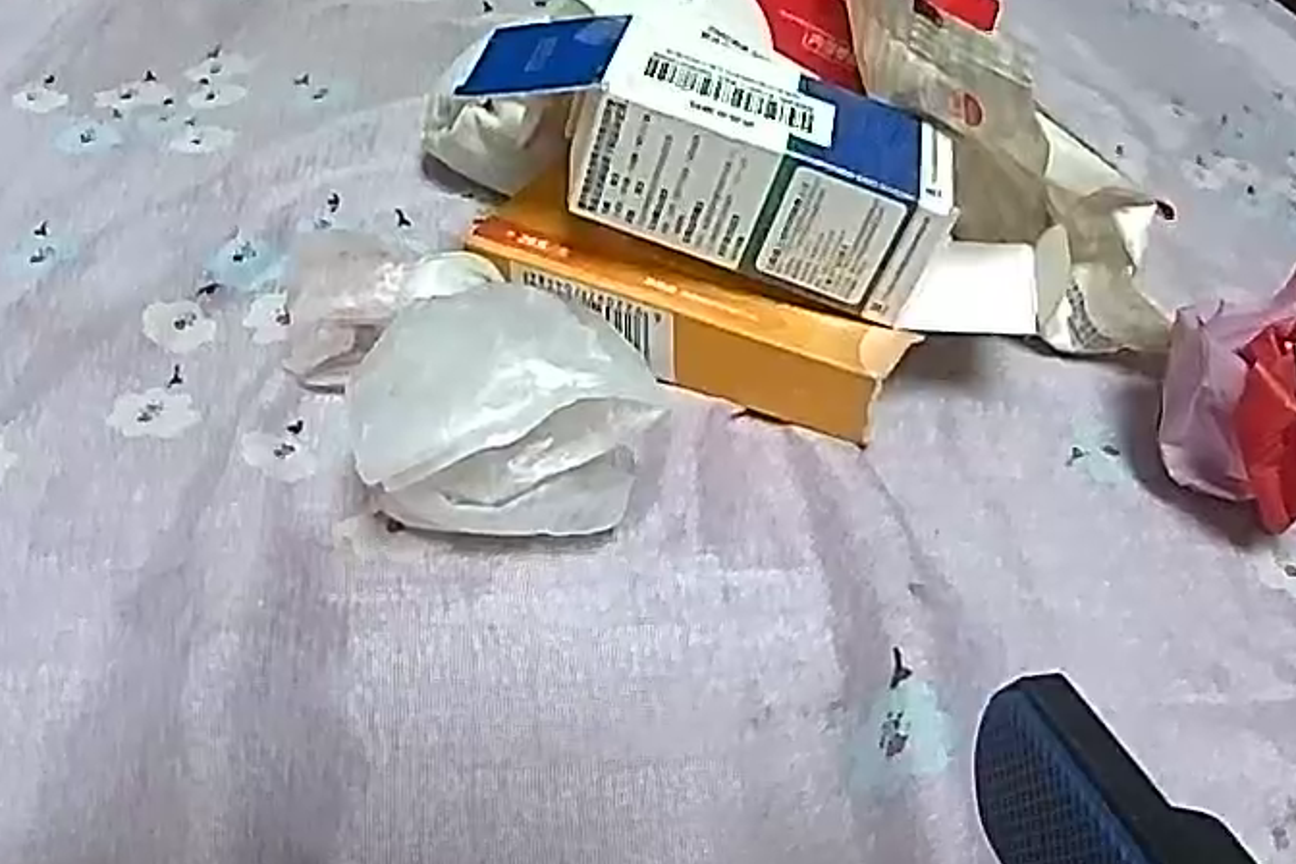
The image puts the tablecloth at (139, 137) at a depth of 37.7 cm.
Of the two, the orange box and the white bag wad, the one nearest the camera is the white bag wad.
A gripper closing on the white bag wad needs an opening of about 5.5 cm.
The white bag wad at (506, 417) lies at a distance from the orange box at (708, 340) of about 6.8 cm.
